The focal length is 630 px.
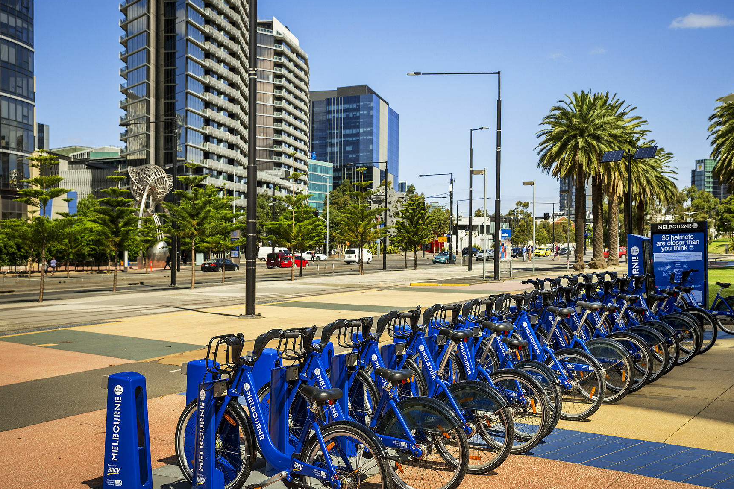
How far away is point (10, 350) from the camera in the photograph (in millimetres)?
12145

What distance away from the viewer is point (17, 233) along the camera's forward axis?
2595 centimetres

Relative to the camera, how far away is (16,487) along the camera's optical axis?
16.6ft

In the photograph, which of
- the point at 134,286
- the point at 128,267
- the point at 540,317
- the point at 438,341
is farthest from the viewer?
the point at 128,267

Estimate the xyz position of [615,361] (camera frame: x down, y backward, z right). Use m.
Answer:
(1.28, -6.85, 2.73)

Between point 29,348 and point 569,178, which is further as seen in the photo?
point 569,178

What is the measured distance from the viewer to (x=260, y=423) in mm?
4441

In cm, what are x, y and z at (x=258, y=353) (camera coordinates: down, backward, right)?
(79, -461, -79)

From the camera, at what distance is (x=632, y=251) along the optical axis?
596 inches

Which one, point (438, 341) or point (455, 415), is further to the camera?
point (438, 341)

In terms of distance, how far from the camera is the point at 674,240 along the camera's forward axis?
14.5 m

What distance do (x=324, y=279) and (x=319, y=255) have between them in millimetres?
39499

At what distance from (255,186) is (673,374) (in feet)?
31.6

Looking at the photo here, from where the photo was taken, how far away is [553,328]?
24.8 feet

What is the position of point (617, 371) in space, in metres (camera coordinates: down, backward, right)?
(1.42, -6.98, 2.79)

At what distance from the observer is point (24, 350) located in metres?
12.1

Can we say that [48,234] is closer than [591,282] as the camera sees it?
No

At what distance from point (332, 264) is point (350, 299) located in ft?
127

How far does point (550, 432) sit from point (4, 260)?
171 feet

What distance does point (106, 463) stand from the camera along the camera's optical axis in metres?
4.78

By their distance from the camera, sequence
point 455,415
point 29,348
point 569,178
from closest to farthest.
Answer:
point 455,415 < point 29,348 < point 569,178

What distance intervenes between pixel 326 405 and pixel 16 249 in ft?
172

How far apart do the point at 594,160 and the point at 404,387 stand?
35.7m
